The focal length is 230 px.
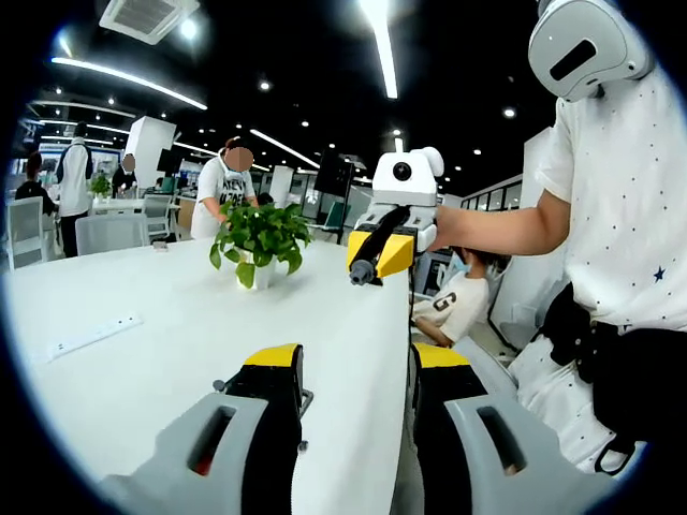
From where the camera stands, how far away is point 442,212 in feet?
1.012

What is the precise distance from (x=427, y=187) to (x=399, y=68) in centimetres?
293.3

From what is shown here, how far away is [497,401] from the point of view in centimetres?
5.1

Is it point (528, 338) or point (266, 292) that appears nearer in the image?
point (266, 292)

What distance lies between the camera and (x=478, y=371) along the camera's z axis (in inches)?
10.76

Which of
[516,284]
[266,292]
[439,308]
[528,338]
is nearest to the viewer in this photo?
[266,292]

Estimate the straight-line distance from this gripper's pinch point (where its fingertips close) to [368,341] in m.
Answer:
0.475

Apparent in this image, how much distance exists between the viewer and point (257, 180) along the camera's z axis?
577.6cm

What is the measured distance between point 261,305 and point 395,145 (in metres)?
4.807

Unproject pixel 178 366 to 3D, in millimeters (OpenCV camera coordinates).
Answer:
(-318, 215, 281)

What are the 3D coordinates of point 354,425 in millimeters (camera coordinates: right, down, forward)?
(3, 279, 280)

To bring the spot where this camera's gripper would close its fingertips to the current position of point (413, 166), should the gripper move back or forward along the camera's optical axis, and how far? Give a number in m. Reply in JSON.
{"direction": "forward", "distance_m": 0.129}

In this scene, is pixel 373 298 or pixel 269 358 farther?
pixel 373 298

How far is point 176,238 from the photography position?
2603 millimetres

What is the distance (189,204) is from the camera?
361.2 cm

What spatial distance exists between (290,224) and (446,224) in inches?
20.55

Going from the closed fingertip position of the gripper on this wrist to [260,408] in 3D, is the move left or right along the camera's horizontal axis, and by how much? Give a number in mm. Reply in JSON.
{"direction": "left", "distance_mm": 32}

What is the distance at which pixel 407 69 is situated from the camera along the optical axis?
83.41 inches

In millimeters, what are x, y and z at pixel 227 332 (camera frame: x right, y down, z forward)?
(-291, 192, 442)

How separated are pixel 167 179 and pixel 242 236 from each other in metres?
3.566

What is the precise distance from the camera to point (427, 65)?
1.948 meters

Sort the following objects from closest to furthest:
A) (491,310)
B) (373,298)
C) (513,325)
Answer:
1. (373,298)
2. (513,325)
3. (491,310)

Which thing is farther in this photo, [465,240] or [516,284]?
[516,284]

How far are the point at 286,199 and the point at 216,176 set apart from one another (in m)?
4.657

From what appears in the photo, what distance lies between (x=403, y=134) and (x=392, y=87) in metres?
1.844

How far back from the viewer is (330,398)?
0.333 meters

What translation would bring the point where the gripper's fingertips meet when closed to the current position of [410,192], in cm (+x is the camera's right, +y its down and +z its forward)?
(6.4, -12.5, 14.0)
